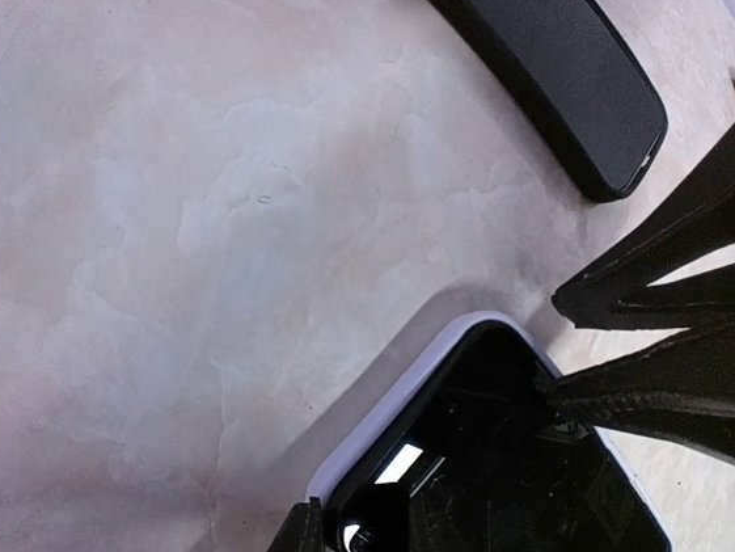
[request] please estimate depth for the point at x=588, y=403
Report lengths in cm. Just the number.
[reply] 9.2
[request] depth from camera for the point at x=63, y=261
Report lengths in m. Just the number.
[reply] 0.078
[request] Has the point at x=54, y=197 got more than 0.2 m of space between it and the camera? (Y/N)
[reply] N.
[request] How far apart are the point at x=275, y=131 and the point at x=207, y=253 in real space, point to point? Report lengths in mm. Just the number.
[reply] 30
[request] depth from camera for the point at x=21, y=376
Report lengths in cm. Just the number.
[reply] 7.2
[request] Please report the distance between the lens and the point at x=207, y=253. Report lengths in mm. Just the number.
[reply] 88
